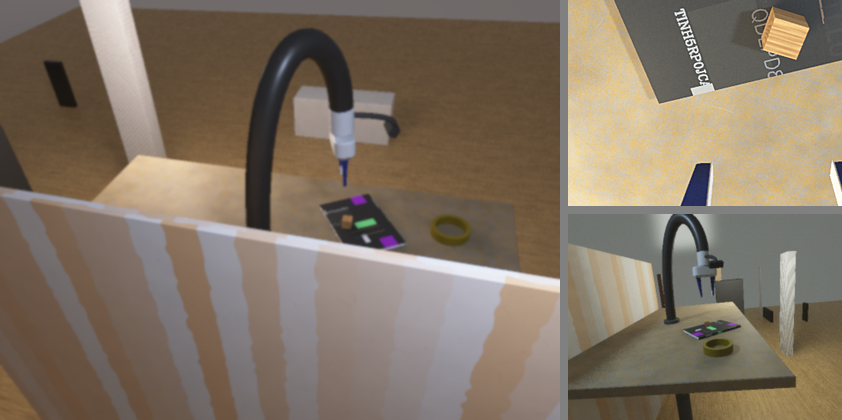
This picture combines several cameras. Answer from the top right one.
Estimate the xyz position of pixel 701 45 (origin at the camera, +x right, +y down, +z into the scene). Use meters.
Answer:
(-0.002, -0.041, 0.270)

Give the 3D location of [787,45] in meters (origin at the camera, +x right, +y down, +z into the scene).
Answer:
(0.054, -0.037, 0.240)

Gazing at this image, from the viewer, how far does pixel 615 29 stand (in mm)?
281

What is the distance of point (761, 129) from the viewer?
1.041 feet

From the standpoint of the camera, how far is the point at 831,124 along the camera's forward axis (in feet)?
1.016

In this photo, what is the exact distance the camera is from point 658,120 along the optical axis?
1.053ft

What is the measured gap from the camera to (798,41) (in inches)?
9.35

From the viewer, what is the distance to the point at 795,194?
0.354 m

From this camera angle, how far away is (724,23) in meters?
0.260

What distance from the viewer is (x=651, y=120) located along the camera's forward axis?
0.322 meters

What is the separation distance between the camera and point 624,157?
0.345m

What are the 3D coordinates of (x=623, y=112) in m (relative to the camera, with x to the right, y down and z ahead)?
(-0.067, 0.008, 0.320)
